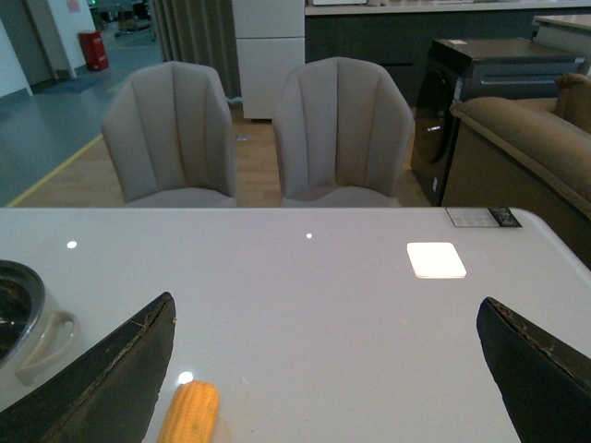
(1) Distance of the spot at pixel (x=307, y=245) from the lens, in inches? Digits only.
Solution: 28.3
(2) closer to camera: the spot at pixel (x=295, y=101) or the spot at pixel (x=495, y=212)?
Solution: spot at pixel (x=495, y=212)
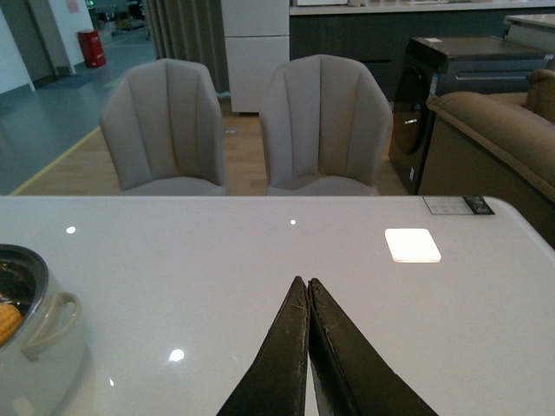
(3) Distance of the spot at pixel (x=179, y=329) from the lens, in inches? Digits only.
Solution: 19.9
(4) closer to camera: the spot at pixel (x=39, y=237) or the spot at pixel (x=316, y=75)?
Solution: spot at pixel (x=39, y=237)
